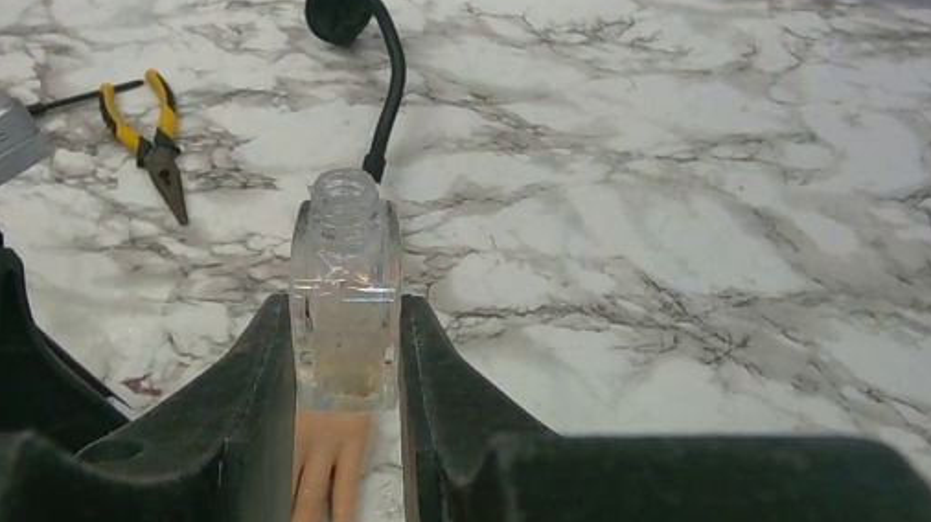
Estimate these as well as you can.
**Question:** Can u tell how long the bottle seen at column 344, row 278 is
(A) 4.7 cm (B) 10.0 cm (C) 1.0 cm (D) 2.2 cm
**Answer:** (A) 4.7 cm

**Question:** the bottle seen at column 344, row 278 how wide
In centimeters, please.
**Answer:** 2.0 cm

